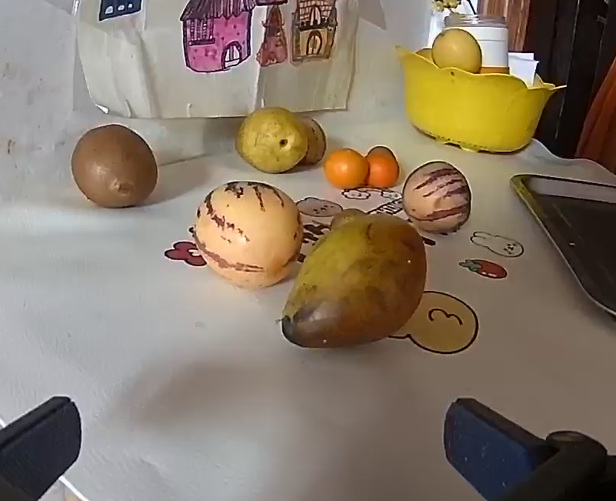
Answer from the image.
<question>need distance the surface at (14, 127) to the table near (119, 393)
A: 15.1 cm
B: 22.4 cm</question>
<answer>B</answer>
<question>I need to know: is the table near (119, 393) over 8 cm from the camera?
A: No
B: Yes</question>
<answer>B</answer>
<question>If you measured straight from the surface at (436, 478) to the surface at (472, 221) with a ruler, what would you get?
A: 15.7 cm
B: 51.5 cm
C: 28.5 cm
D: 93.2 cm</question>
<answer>C</answer>
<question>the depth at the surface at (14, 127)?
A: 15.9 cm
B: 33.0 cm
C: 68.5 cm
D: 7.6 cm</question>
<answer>B</answer>
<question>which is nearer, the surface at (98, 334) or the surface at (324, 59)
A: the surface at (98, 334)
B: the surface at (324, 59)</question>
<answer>A</answer>
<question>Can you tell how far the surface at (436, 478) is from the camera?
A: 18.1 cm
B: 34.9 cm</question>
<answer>A</answer>
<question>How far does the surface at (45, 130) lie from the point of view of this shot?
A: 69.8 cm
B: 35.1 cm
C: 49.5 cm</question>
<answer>B</answer>
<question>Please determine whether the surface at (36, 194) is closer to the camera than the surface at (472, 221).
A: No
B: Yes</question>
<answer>B</answer>
